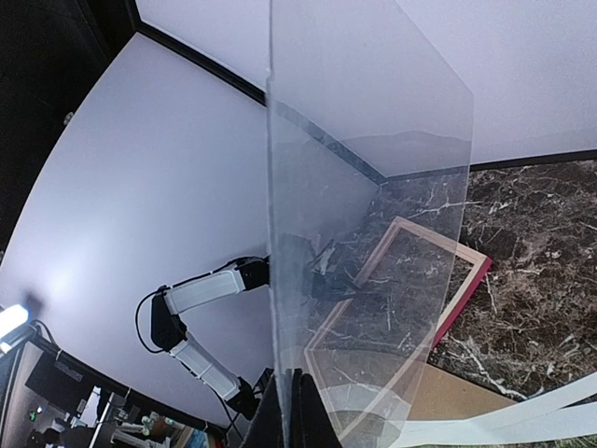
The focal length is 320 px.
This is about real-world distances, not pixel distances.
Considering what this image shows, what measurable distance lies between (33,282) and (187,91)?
30.00 inches

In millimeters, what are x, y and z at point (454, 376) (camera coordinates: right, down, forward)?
(248, 228, 401)

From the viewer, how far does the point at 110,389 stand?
2.691ft

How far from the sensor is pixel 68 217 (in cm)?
78.5

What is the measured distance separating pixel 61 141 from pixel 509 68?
1086 millimetres

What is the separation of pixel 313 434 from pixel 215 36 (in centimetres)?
88.6

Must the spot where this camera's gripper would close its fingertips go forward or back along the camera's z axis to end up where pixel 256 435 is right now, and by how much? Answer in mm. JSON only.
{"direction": "back", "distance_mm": 32}

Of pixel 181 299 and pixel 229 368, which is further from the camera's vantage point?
pixel 229 368

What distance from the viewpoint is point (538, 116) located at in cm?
38.9

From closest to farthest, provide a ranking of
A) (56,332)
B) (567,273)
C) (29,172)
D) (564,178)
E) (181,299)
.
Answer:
1. (567,273)
2. (564,178)
3. (181,299)
4. (56,332)
5. (29,172)

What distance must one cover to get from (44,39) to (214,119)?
271.6 centimetres

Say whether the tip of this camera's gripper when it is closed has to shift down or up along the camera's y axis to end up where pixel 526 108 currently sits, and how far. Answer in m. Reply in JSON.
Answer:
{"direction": "up", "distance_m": 0.240}

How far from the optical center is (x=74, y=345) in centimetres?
79.4

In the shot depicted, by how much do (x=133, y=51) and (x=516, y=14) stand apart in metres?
0.971

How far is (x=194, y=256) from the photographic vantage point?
35.40 inches

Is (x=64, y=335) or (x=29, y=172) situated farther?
(x=29, y=172)

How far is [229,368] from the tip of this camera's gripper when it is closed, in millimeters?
953

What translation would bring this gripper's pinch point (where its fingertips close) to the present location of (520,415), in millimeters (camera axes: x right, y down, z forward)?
(281, 181, 178)

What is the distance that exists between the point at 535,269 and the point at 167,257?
0.877 meters

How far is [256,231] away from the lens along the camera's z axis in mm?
947

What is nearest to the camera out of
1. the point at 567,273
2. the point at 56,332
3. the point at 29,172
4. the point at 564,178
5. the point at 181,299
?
the point at 567,273

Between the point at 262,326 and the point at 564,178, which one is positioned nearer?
the point at 564,178

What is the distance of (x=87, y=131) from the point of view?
78.7cm

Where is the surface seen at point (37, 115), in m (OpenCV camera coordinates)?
(-2.349, -1.021, 2.216)

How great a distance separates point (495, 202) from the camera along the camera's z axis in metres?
0.508

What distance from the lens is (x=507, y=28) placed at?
0.299m

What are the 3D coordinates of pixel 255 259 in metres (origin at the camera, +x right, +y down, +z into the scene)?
(-0.076, 0.074, 0.695)
